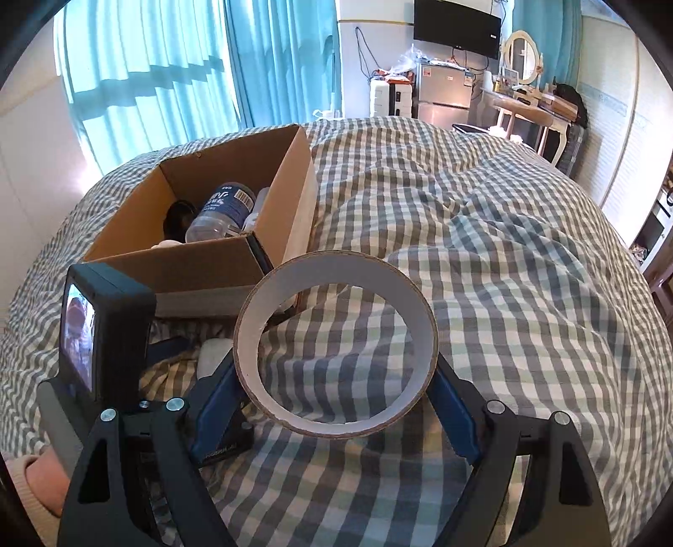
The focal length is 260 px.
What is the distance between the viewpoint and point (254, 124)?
1.980 meters

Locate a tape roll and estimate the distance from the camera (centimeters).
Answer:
(252, 320), 11.1 centimeters

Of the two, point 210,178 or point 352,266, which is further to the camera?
point 210,178

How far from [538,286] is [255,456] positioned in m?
0.247

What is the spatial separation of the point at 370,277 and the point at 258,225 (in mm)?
78

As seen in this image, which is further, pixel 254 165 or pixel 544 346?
pixel 254 165

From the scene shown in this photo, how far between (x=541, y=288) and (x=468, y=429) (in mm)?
175

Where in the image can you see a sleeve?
[29, 505]

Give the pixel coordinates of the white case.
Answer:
(212, 358)

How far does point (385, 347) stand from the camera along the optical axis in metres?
0.158

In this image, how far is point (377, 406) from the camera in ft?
0.407

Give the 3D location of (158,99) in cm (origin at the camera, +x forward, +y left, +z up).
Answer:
(87.8, 95.8, 98.3)

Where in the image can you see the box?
[201,269]

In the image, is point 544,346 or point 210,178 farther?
point 210,178

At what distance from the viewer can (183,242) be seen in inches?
12.21

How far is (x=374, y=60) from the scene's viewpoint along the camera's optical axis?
146.1cm

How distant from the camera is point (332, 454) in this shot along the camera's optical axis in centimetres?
11.1

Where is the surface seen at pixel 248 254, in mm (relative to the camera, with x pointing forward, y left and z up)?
(152, 54, 17)

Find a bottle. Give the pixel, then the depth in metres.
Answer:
(222, 211), 0.256 metres

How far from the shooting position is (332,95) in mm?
1791

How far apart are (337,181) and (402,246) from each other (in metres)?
0.155

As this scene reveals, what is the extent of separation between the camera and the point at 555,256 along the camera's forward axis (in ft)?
0.593
